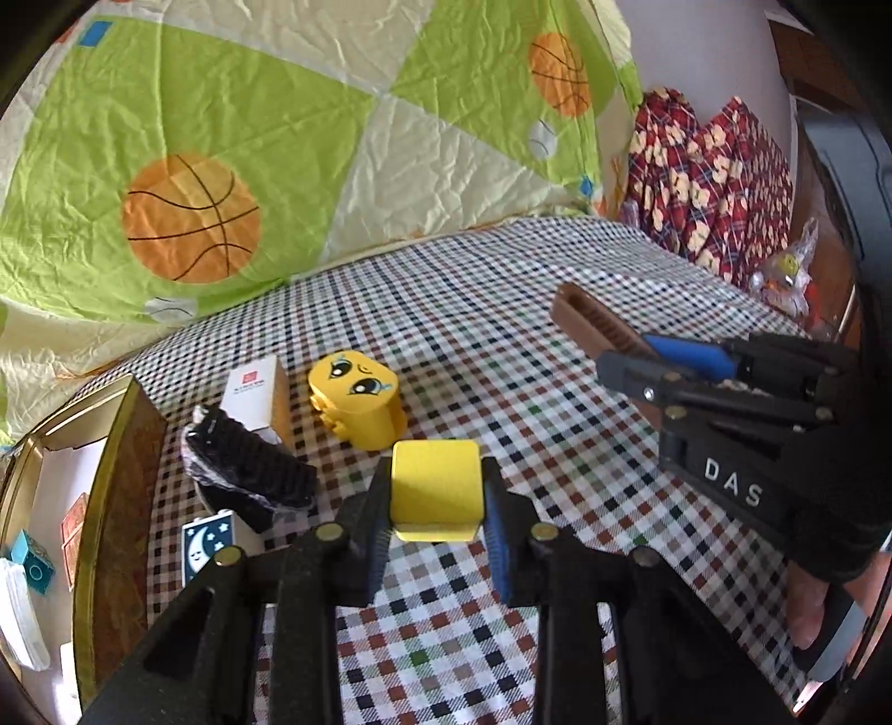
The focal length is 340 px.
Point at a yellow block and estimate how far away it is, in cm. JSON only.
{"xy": [435, 494], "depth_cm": 10.1}
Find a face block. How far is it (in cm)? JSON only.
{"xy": [357, 399], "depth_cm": 17.1}
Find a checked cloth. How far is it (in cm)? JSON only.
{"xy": [502, 325], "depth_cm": 26.5}
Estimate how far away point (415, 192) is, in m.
0.371
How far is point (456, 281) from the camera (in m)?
0.335
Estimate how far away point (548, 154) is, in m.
0.415
